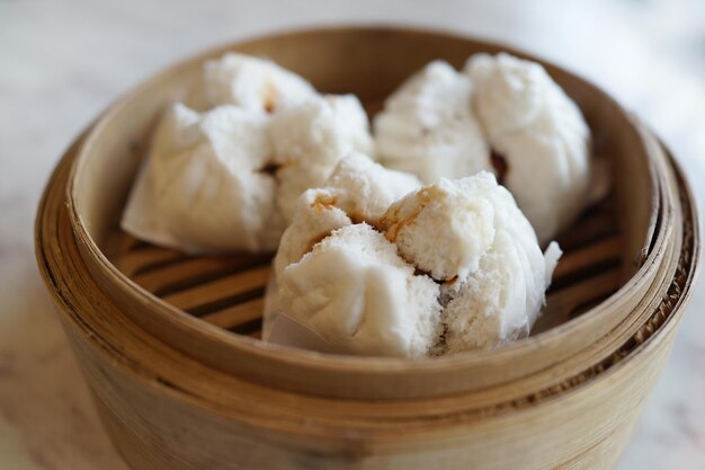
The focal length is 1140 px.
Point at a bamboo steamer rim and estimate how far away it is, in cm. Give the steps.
Position in the image: (595, 378)
Endpoints: (90, 337), (680, 315)
Apparent size = √((680 − 90)² + (337 − 315)²) = 590 px
Actual size ≈ 15.5 cm
Distance from the camera = focal length × actual size ÷ apparent size = 1140 × 15.5 ÷ 590 = 29.9 cm
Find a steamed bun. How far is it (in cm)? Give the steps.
Position in the image: (415, 268)
Endpoints: (275, 268), (554, 266)
Apparent size = √((554 − 275)² + (268 − 266)²) = 279 px
Actual size ≈ 7.1 cm
Distance from the camera = focal length × actual size ÷ apparent size = 1140 × 7.1 ÷ 279 = 29.0 cm
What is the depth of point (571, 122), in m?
0.365
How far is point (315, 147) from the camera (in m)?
0.350
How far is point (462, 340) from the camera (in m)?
0.293
